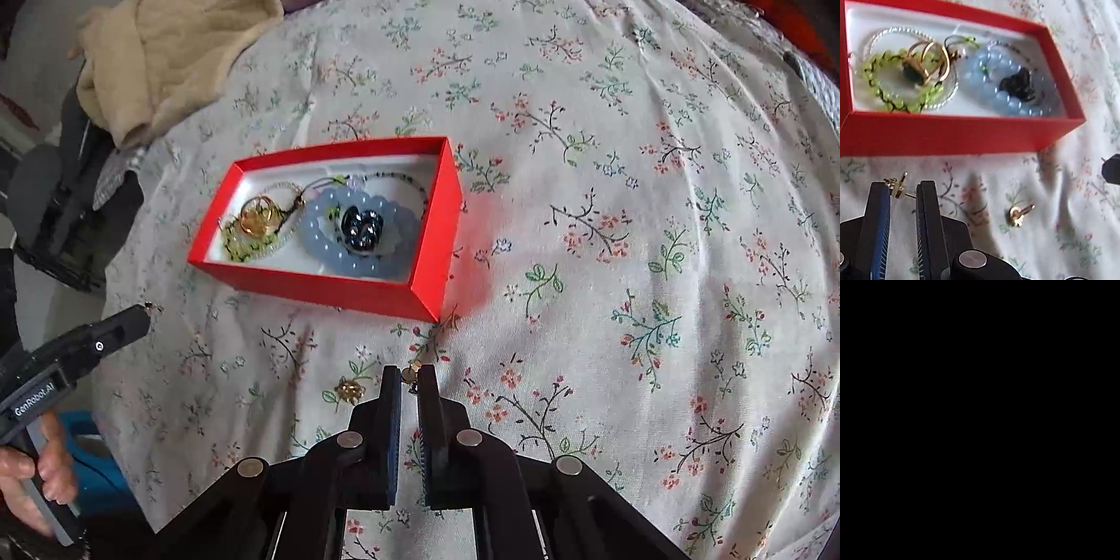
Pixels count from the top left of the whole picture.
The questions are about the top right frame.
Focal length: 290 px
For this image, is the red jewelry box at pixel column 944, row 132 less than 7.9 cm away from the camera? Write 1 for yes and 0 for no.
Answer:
0
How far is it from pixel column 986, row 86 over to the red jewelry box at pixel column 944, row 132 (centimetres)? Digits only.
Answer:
5.4
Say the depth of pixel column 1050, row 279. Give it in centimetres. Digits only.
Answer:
24.9
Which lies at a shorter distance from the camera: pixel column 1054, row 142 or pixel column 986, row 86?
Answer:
pixel column 986, row 86
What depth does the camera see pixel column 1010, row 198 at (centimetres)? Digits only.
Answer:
25.5
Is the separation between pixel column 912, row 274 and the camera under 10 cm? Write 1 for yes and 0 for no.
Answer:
0
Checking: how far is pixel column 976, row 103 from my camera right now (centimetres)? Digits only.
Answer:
22.6
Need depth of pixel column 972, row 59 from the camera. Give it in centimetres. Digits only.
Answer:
23.4
